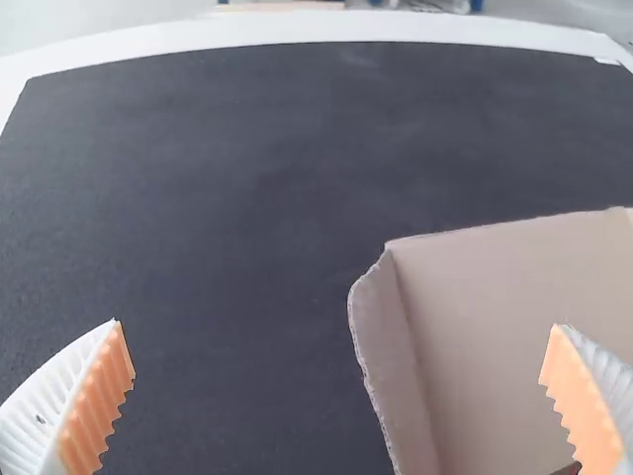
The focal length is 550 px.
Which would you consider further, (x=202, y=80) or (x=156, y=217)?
(x=202, y=80)

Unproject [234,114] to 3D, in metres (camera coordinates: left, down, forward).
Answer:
(0.113, -0.142, 0.560)

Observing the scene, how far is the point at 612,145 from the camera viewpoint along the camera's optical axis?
0.605 metres

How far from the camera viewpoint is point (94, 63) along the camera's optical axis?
2.132ft

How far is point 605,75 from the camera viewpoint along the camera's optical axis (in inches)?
30.45

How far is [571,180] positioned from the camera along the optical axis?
0.535 meters

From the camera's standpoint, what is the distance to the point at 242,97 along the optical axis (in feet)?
1.924

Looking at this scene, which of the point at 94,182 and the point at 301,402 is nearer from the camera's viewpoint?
the point at 301,402

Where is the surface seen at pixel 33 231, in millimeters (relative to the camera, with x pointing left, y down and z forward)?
(275, -15, 415)

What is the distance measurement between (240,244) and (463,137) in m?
0.280

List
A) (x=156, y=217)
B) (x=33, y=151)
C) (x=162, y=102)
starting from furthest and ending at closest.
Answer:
1. (x=162, y=102)
2. (x=33, y=151)
3. (x=156, y=217)

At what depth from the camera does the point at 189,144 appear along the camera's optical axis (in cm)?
51.5

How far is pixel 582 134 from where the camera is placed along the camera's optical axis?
611 millimetres

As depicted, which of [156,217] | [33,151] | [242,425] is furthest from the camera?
[33,151]

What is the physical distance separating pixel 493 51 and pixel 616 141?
0.814ft

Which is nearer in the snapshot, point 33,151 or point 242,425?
point 242,425

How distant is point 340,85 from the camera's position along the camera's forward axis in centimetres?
62.2

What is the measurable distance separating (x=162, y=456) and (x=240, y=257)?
0.174m

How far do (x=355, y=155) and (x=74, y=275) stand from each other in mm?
286

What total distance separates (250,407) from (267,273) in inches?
4.48

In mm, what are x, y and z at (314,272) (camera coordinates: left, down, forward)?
(20, 19, 413)

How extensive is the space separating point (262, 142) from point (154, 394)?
28.6 centimetres

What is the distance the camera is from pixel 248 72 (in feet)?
2.072
